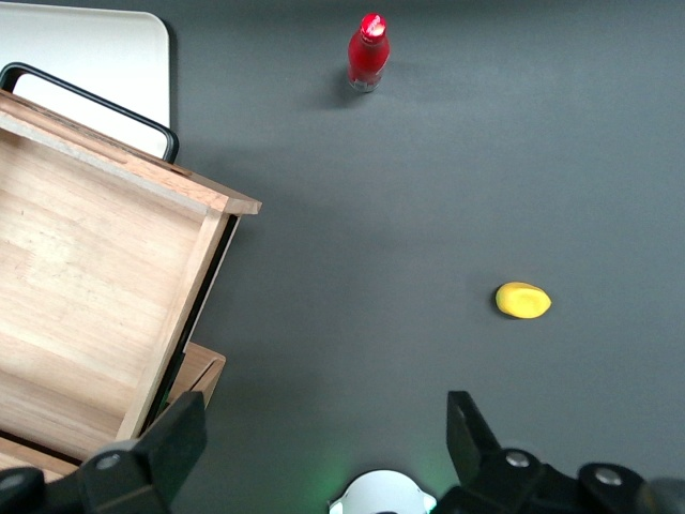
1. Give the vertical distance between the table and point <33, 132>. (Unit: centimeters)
around 30cm
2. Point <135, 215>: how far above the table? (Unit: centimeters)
around 20cm
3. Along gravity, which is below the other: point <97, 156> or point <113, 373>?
point <113, 373>
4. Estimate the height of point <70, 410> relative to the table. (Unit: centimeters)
around 22cm
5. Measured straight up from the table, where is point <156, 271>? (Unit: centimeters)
around 20cm
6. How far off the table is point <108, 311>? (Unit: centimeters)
around 20cm
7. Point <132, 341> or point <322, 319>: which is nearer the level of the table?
point <322, 319>
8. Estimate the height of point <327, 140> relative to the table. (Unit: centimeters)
around 0cm
